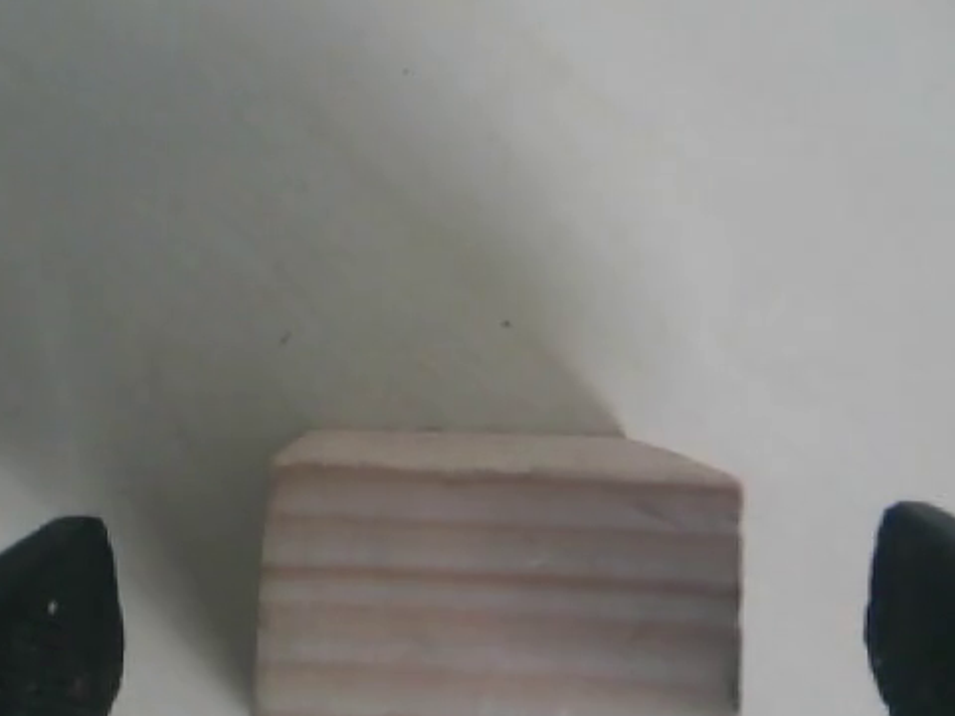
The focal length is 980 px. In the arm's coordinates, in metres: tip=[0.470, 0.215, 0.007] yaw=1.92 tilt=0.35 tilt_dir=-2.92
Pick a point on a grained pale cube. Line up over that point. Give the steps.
Grained pale cube: pixel (500, 645)
Where the gripper would land: (495, 585)
Error right in the image ≈ -0.001 m
Error up in the image ≈ -0.001 m
Image right, in the arm's axes = (cos(yaw), sin(yaw)) = (cos(1.92), sin(1.92)) = (-0.342, 0.940)
Image up, in the arm's axes = (-sin(yaw), cos(yaw)) = (-0.940, -0.342)
Move = error right × image right + error up × image up = -0.001 × (-0.342, 0.940) + (-0.001) × (-0.940, -0.342) = (0.001, -0.001) m
New position = tip + move = (0.470, 0.215) + (0.001, -0.001) = (0.471, 0.214) m
Length of the move = √(0.001² + (-0.001)²) = 0.001 m
Lined up before the move (within 0.02 m)? 0.001 < 0.02, so yes
